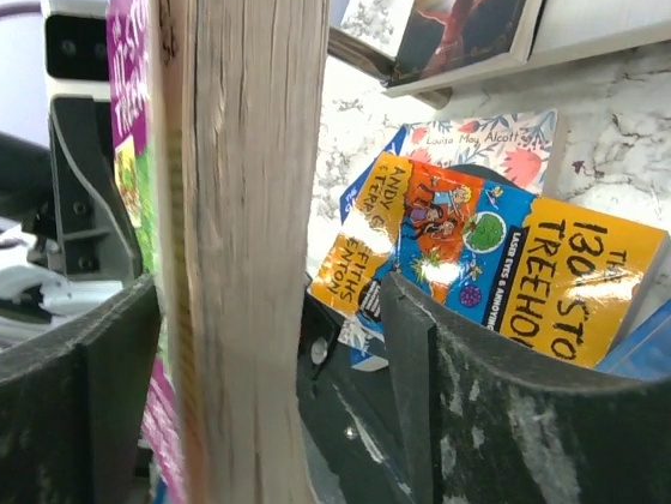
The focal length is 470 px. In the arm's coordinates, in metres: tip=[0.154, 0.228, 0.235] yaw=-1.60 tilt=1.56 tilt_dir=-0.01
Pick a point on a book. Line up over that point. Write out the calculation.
Book: at (552, 273)
Going straight down, the gripper lands at: (665, 395)
Offset right in the picture ≈ -0.009 m
Offset up in the picture ≈ 0.067 m
Picture right, in the arm's axes = (cos(yaw), sin(yaw)) = (cos(-1.60), sin(-1.60)) = (-0.029, -1.000)
Picture up, in the arm's axes = (-sin(yaw), cos(yaw)) = (1.000, -0.029)
Move = offset right × picture right + offset up × picture up = -0.009 × (-0.029, -1.000) + 0.067 × (1.000, -0.029) = (0.067, 0.007) m
New position = tip + move = (0.154, 0.228) + (0.067, 0.007) = (0.221, 0.235) m
Length of the move = √(0.067² + 0.007²) = 0.067 m
Lined up already (within 0.02 m)? 0.067 ≥ 0.02, so no
